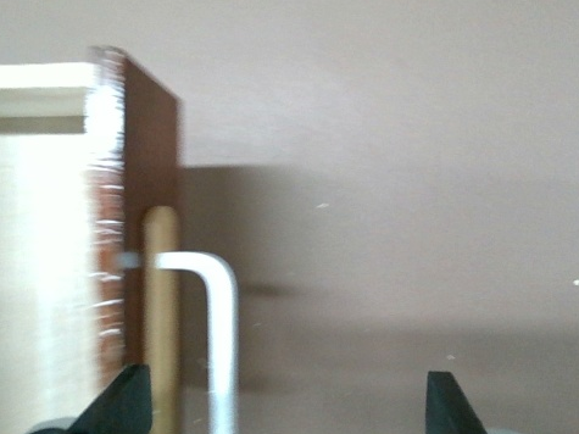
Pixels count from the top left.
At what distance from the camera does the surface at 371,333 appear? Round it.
roughly 35 cm
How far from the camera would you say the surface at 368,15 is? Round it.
roughly 35 cm
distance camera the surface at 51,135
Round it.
roughly 25 cm
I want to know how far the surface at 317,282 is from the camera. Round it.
roughly 35 cm
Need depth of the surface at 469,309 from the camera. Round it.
roughly 34 cm
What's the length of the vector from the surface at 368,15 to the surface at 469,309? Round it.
roughly 23 cm
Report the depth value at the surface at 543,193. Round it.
roughly 33 cm
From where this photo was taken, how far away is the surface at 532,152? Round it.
roughly 33 cm
